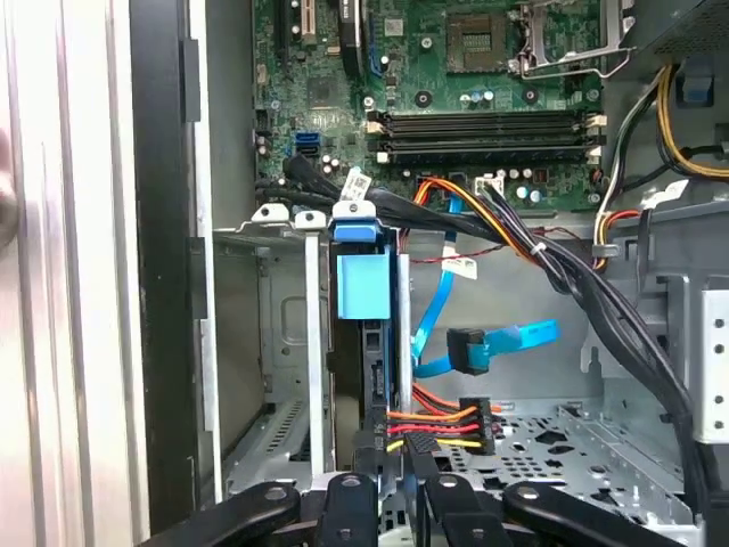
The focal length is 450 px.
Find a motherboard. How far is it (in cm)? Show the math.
Position in the image: (401, 90)
Endpoints: (255, 107), (600, 107)
Apparent size = 600 − 255 = 345 px
Real size ≈ 24.2 cm
Depth = focal length × real size / apparent size = 450 × 24.2 / 345 = 31.6 cm
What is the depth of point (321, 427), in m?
0.190
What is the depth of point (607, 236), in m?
0.299
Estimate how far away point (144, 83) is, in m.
0.167
